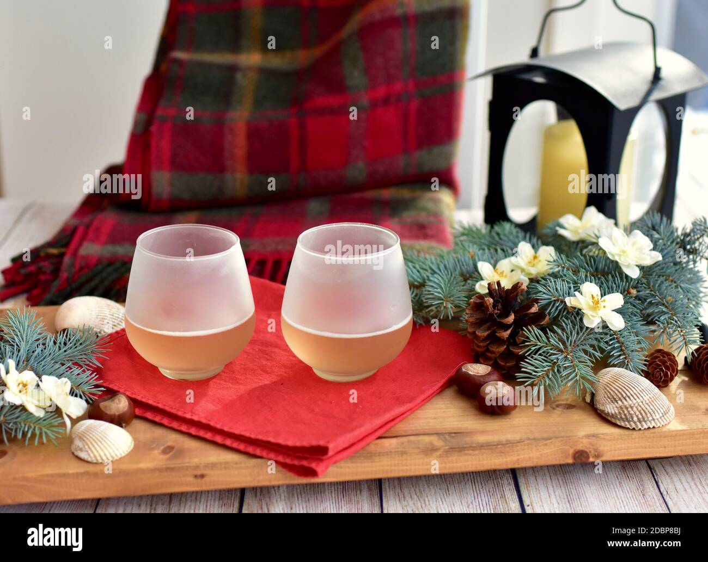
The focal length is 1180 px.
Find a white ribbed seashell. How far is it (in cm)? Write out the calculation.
Position in the image: (630, 400)
Endpoints: (595, 383), (672, 419)
Span in the image = √((672 - 595)² + (419 - 383)²) = 85 px
Real span ≈ 5.3 cm
Depth = focal length × real span / span in the image = 1180 × 5.3 / 85 = 73.6 cm
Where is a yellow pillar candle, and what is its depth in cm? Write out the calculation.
Position in the image: (560, 171)
Endpoints: (557, 217), (567, 118)
Span in the image = √((567 - 557)² + (217 - 118)²) = 100 px
Real span ≈ 8.9 cm
Depth = focal length × real span / span in the image = 1180 × 8.9 / 100 = 105.0 cm
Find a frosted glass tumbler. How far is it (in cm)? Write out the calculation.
Position in the image: (346, 300)
Endpoints: (342, 381), (352, 222)
Span in the image = √((352 - 342)² + (381 - 222)²) = 159 px
Real span ≈ 10.1 cm
Depth = focal length × real span / span in the image = 1180 × 10.1 / 159 = 75.0 cm
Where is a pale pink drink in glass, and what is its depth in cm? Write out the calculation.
Position in the image: (189, 300)
Endpoints: (188, 224), (190, 380)
Span in the image = √((190 - 188)² + (380 - 224)²) = 156 px
Real span ≈ 10.0 cm
Depth = focal length × real span / span in the image = 1180 × 10.0 / 156 = 75.6 cm
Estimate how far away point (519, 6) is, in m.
1.381
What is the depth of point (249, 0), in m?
1.177
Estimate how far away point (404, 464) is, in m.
0.721
